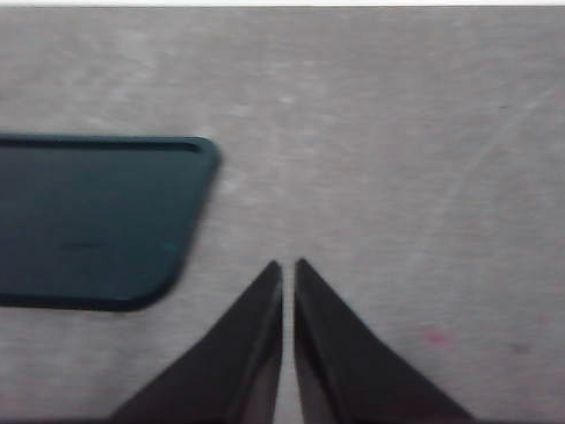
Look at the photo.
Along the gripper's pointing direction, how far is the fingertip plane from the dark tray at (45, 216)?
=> 19.4 cm.
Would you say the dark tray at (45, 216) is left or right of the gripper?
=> Left.
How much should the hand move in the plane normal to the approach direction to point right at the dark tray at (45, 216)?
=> Left: 15.3 cm, down: 8.8 cm.
